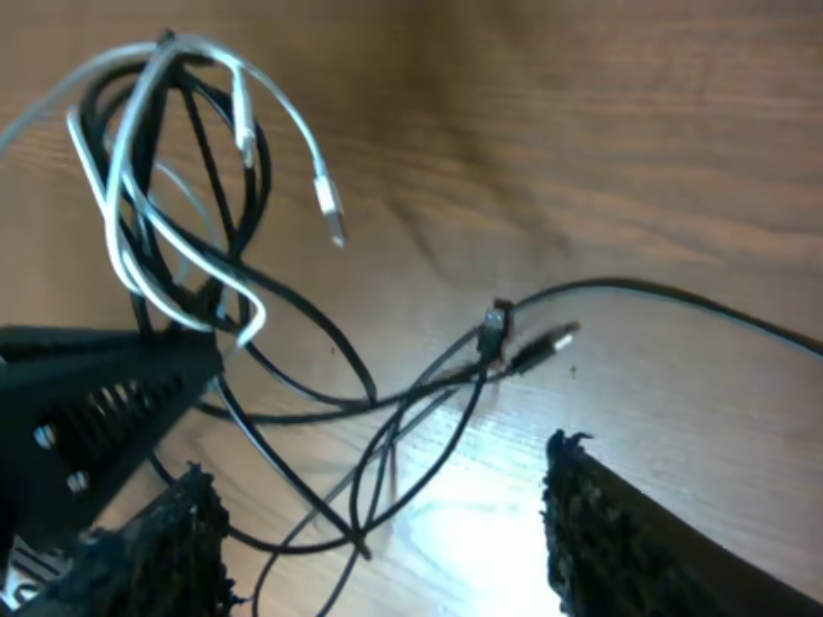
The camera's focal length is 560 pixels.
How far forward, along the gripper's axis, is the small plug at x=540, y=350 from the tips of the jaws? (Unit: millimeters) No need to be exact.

240 millimetres

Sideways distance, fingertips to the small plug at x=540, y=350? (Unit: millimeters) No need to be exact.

Right: 113 millimetres

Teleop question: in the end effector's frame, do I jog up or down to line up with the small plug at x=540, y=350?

Down

